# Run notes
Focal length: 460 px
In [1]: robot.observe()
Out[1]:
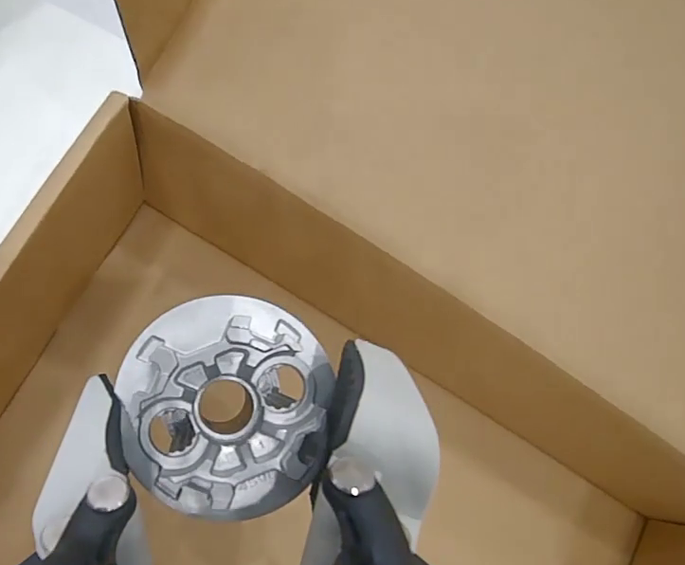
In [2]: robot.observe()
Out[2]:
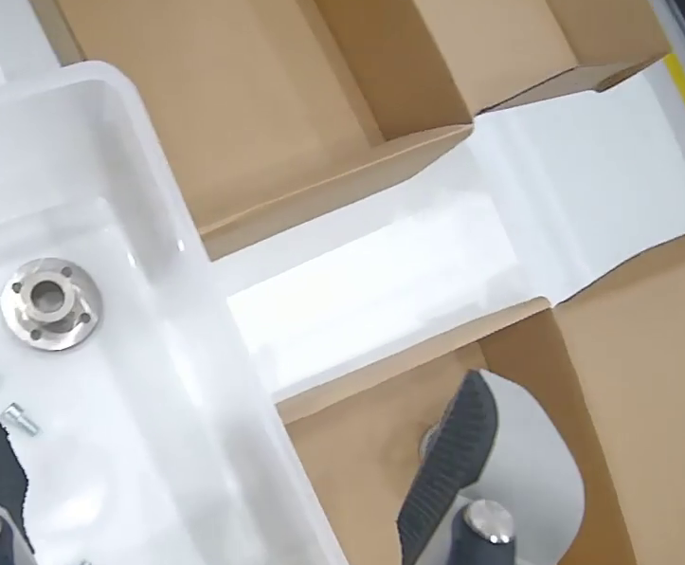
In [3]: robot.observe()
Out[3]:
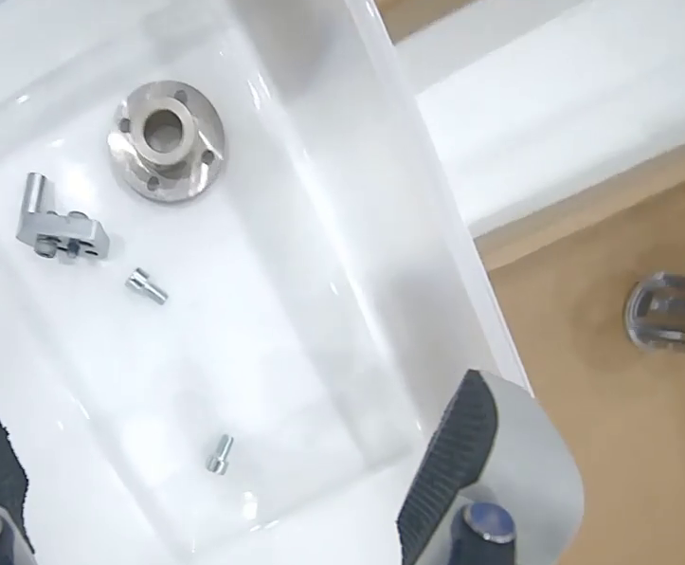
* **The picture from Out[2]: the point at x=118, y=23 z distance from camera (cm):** 30.8
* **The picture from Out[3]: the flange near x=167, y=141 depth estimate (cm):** 21.8
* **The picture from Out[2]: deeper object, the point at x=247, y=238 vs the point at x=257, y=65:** point at x=257, y=65
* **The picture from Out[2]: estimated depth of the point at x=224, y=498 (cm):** 26.9
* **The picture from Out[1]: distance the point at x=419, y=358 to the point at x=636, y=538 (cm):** 16.2
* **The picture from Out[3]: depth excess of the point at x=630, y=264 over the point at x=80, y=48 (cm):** 7.6
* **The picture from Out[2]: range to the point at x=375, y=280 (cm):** 35.7
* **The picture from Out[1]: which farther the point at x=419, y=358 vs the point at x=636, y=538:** point at x=636, y=538
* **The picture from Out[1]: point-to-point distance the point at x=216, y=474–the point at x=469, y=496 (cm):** 16.3
